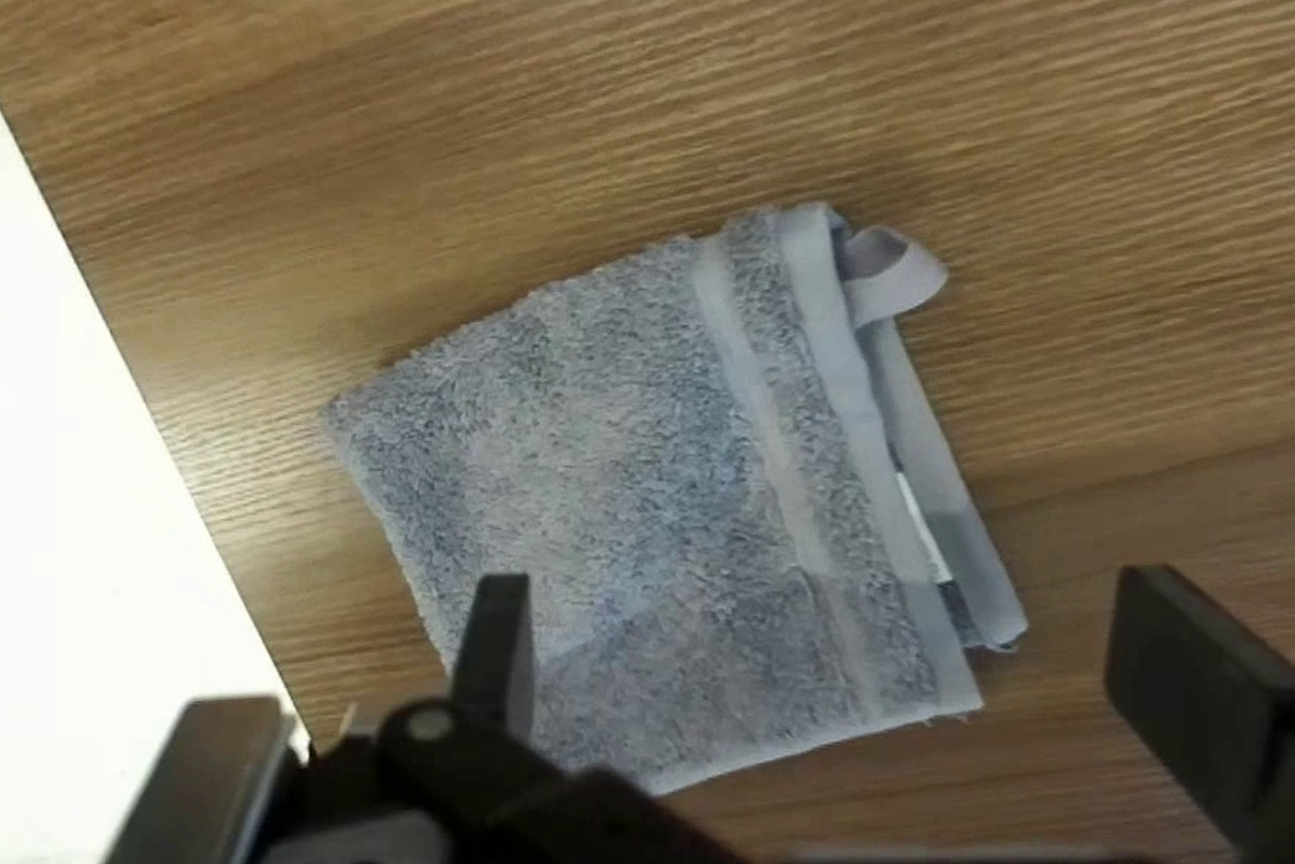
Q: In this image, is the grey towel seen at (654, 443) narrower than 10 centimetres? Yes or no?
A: No
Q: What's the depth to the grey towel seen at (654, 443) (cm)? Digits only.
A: 32
